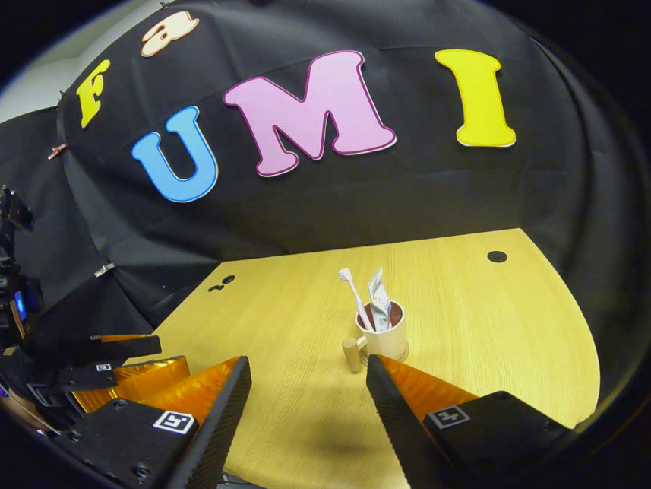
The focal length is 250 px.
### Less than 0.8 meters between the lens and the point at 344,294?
yes

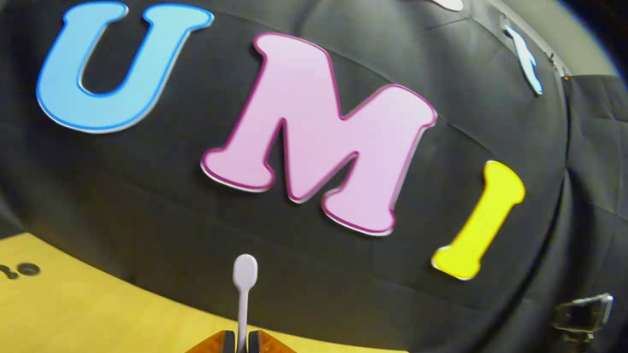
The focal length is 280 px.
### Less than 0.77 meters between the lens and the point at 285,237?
yes

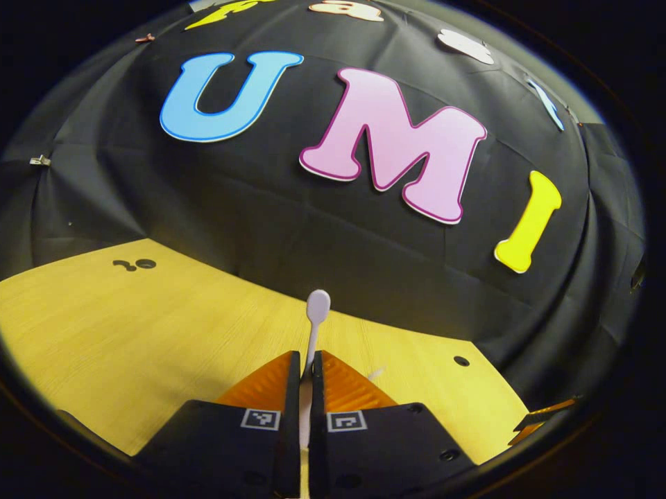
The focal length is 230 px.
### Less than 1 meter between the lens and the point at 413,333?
yes

